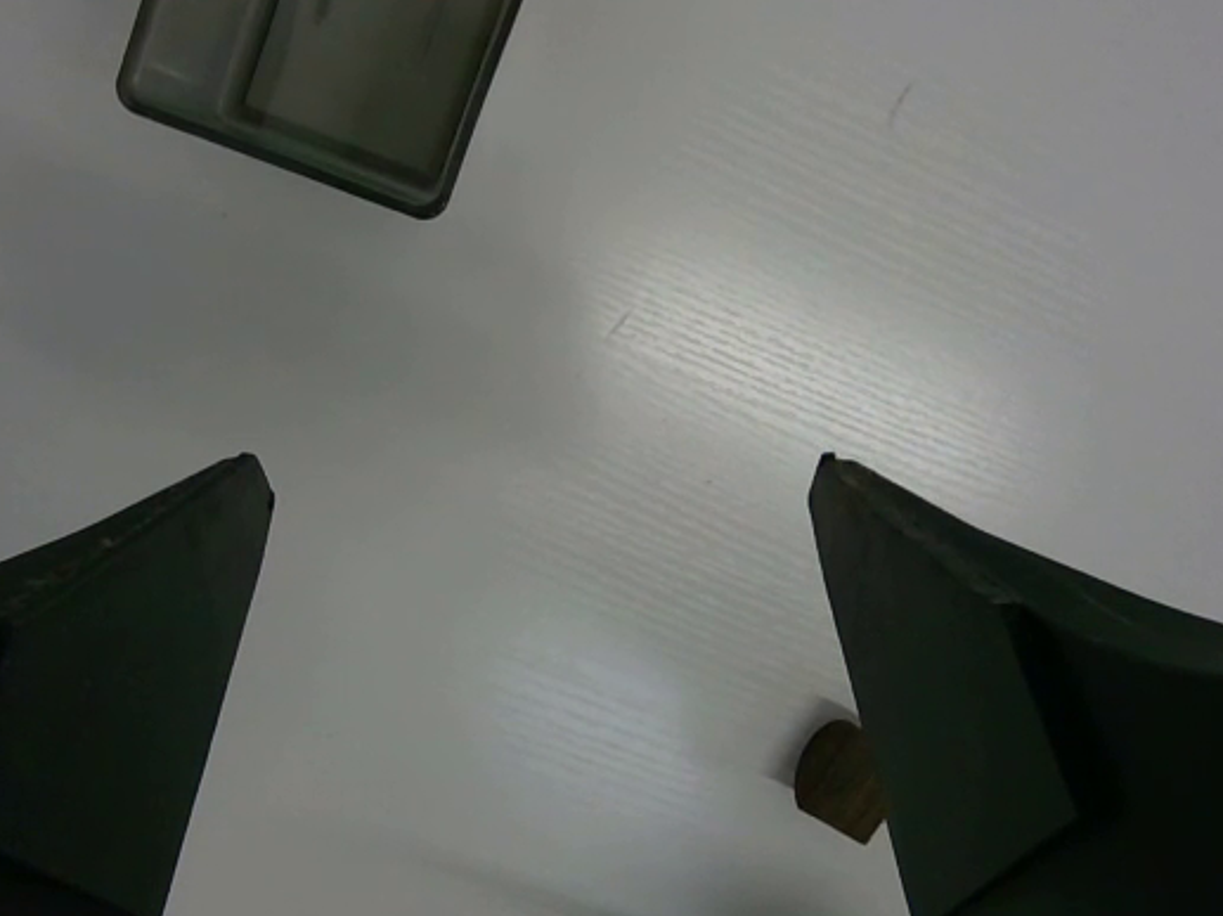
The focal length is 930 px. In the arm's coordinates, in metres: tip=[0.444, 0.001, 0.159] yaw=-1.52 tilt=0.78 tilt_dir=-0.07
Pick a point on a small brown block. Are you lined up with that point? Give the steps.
Small brown block: at (838, 789)
Where the gripper would land if lowered straight down: (498, 377)
Error right in the image ~ 0.112 m
Error up in the image ~ -0.141 m
Image right, in the arm's axes = (cos(yaw), sin(yaw)) = (cos(-1.52), sin(-1.52)) = (0.051, -0.999)
Image up, in the arm's axes = (-sin(yaw), cos(yaw)) = (0.999, 0.051)
Move = error right * image right + error up * image up = 0.112 * (0.051, -0.999) + (-0.141) * (0.999, 0.051) = (-0.135, -0.119) m
New position = tip + move = (0.444, 0.001) + (-0.135, -0.119) = (0.309, -0.118) m
Length of the move = sqrt((-0.135)**2 + (-0.119)**2) = 0.180 m
Lined up (within 0.02 m)? 0.180 >= 0.02, so no
